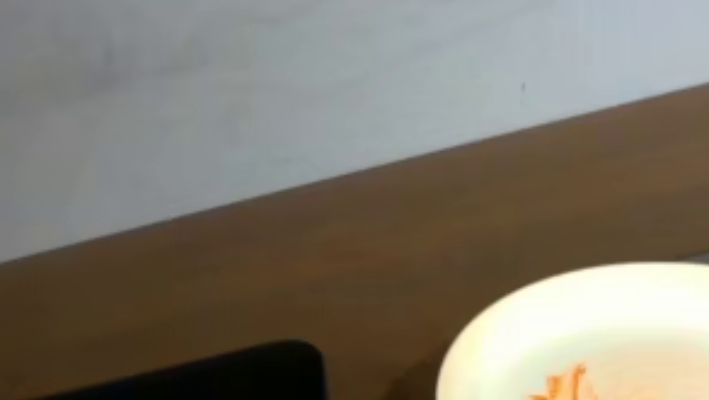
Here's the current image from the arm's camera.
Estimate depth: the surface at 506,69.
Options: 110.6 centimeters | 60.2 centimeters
60.2 centimeters
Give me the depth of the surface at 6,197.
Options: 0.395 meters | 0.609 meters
0.609 meters
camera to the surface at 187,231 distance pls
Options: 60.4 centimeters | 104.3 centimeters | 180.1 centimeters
60.4 centimeters
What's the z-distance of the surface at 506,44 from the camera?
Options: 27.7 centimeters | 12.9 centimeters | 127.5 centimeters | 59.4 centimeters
59.4 centimeters
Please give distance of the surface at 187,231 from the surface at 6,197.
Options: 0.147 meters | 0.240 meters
0.147 meters
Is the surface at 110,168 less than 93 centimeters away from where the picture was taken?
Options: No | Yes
Yes
